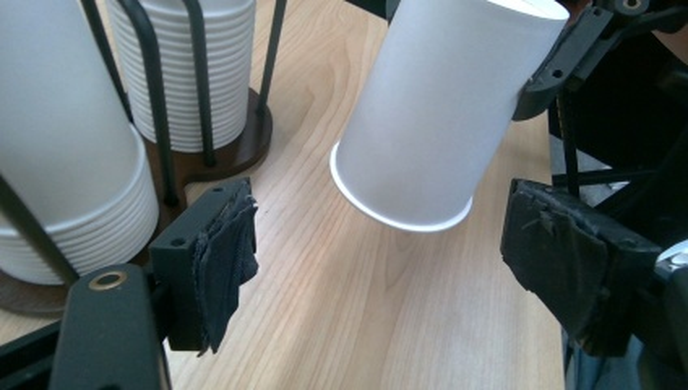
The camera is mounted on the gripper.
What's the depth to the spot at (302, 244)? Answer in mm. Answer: 233 millimeters or so.
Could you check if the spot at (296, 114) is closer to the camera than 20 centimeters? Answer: nope
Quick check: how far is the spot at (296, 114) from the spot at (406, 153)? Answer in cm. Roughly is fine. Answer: The distance is about 19 centimeters.
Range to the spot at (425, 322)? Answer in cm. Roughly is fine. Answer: Estimated at 22 centimeters.
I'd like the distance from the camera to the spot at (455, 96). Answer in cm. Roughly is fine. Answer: Somewhere near 12 centimeters.
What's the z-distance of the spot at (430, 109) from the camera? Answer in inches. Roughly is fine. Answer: Depth: 5 inches.
